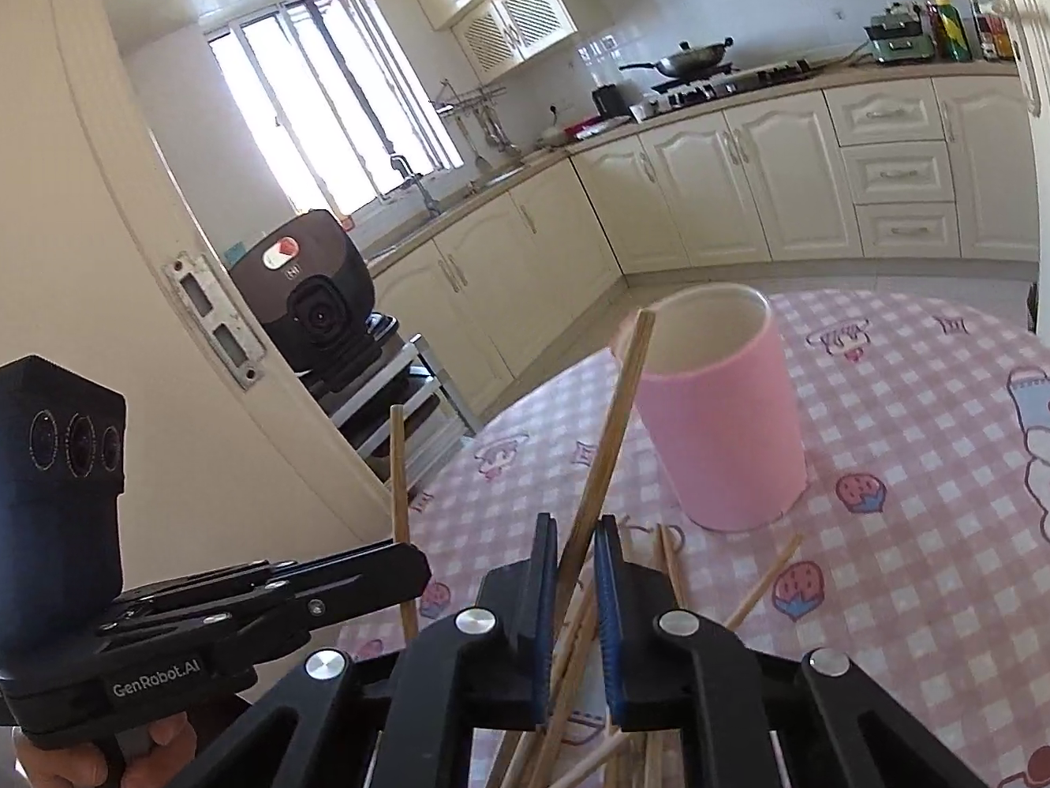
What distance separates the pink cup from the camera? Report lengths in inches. Close to 7.8 inches.
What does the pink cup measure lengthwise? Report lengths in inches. 5.2 inches end to end.
